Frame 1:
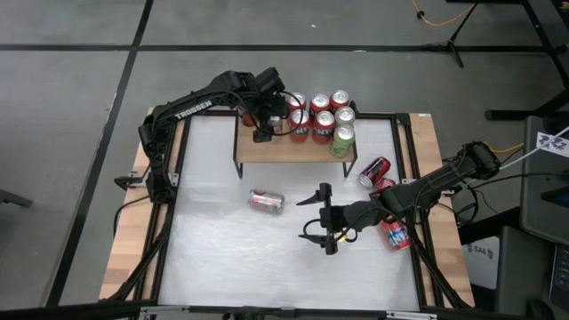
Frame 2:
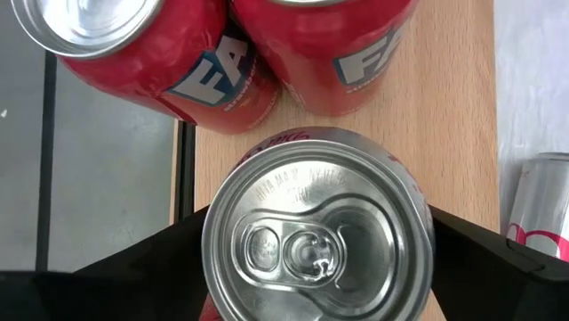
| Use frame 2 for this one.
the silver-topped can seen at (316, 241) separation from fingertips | 0.035 m. |
